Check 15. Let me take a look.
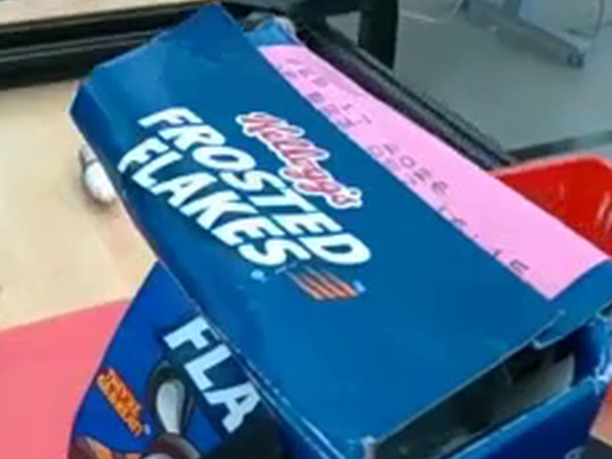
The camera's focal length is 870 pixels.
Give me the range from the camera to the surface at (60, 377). Roughly 28.6 centimetres.
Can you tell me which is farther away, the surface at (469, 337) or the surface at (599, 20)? Farther: the surface at (599, 20)
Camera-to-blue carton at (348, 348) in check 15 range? About 7.9 centimetres from the camera.
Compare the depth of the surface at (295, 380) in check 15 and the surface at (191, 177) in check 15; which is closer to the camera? Closer: the surface at (295, 380) in check 15
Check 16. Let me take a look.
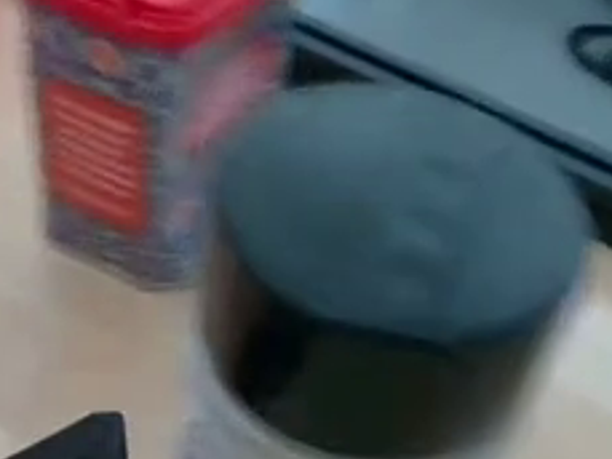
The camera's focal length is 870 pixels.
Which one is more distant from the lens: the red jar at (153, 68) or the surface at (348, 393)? Probably the red jar at (153, 68).
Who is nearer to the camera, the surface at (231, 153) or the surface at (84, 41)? The surface at (231, 153) is closer.
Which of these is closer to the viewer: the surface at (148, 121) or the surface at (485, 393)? The surface at (485, 393) is closer to the camera.
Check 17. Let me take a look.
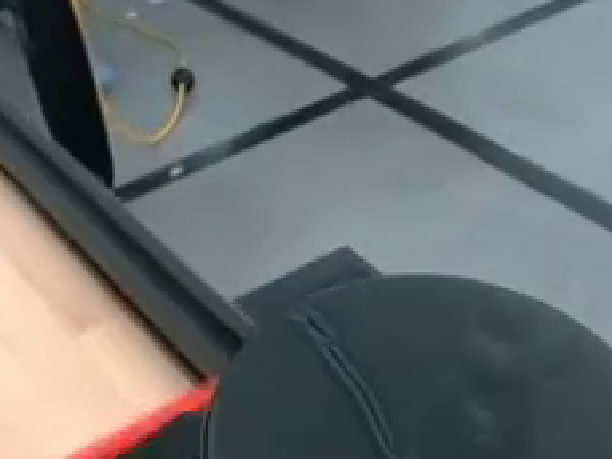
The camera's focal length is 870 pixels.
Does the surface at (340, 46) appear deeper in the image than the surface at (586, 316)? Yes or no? Yes
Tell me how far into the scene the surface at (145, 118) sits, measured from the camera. About 217.0 centimetres.
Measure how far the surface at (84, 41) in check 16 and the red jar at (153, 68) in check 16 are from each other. Around 1.6 centimetres, point to point.
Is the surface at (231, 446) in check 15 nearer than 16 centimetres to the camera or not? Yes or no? Yes
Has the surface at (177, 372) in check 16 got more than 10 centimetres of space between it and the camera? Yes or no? Yes
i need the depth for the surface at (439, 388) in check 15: Roughly 7.5 centimetres from the viewpoint.
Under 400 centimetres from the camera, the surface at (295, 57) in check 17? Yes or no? Yes
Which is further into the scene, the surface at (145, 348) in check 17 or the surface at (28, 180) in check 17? My answer is the surface at (28, 180) in check 17.
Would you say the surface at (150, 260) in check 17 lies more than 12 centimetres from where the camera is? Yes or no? Yes
